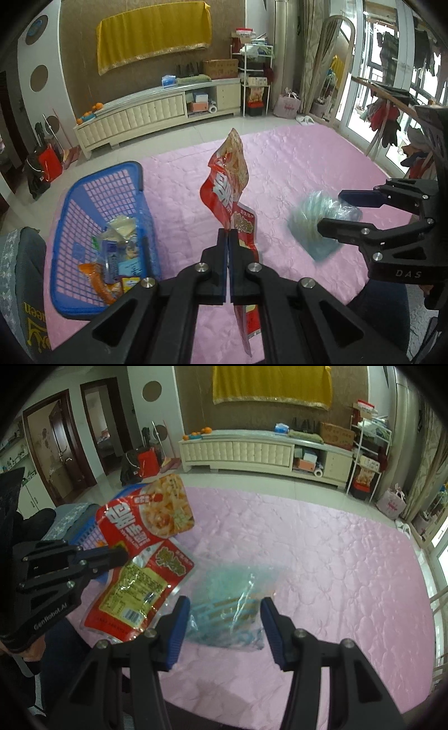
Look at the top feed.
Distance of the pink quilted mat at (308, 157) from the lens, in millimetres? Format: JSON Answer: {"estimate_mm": 506}
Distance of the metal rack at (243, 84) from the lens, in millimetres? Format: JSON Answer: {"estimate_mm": 1483}
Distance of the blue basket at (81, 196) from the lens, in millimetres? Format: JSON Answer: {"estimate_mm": 256}
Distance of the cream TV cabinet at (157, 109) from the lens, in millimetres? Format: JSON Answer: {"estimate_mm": 1352}
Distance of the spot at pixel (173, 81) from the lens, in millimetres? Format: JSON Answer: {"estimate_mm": 1295}
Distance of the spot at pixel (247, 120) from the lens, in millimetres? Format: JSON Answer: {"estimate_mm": 1657}
